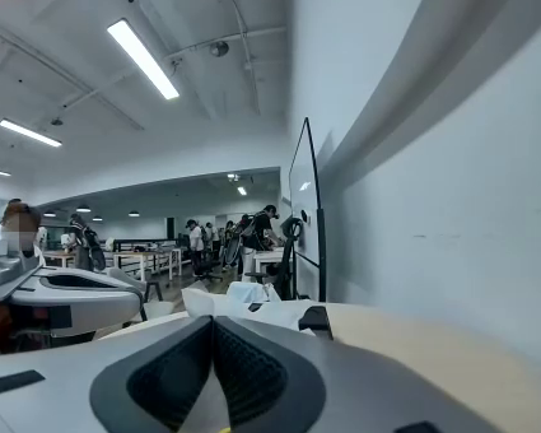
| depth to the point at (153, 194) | 4.3 m |
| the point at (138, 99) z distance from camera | 2.4 m |
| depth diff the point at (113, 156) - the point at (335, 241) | 1.4 m |
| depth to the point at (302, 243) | 1.7 m |
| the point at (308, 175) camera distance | 1.3 m |
